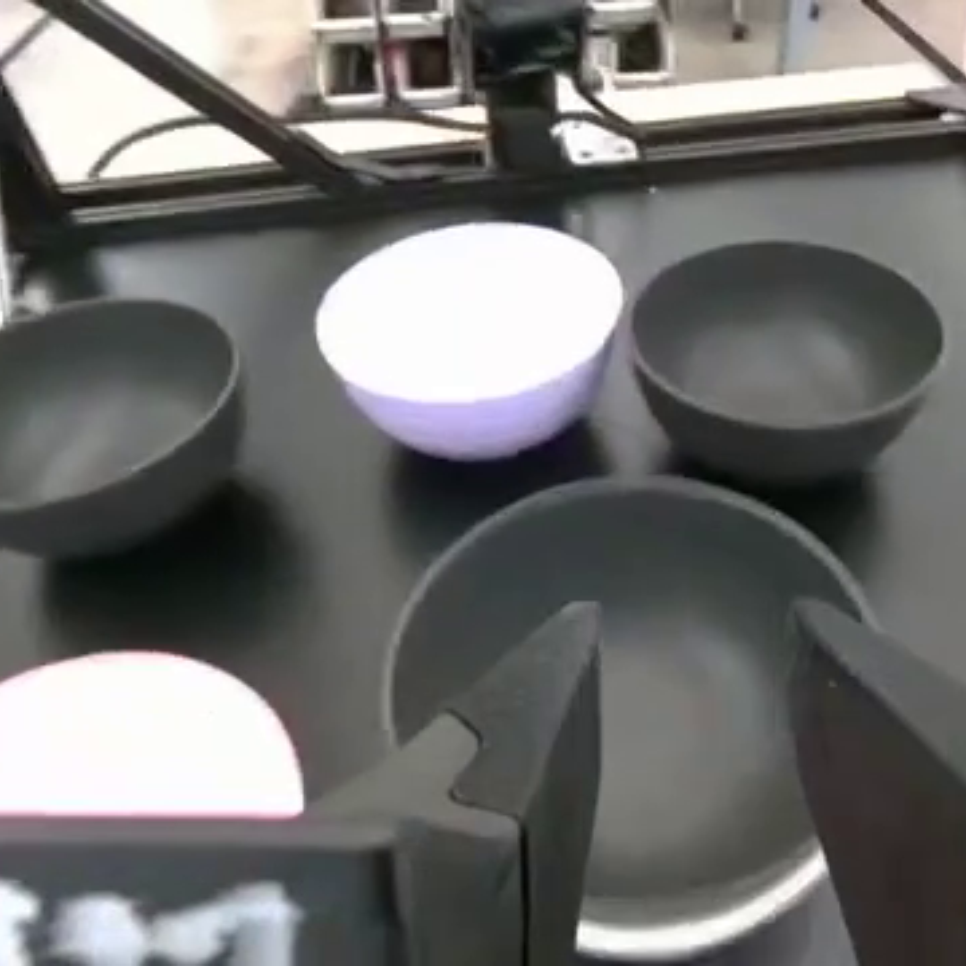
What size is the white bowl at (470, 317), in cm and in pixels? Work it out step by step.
True size: about 13.9 cm
Opposite edges: (317, 342), (610, 342)
Size in pixels = 610 - 317 = 293 px
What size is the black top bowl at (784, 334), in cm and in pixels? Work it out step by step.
True size: about 14.0 cm
Opposite edges: (637, 363), (937, 363)
Size in pixels = 937 - 637 = 300 px
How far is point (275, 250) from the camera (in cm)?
60.4
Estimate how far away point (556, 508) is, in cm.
31.3
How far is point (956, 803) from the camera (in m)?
0.063
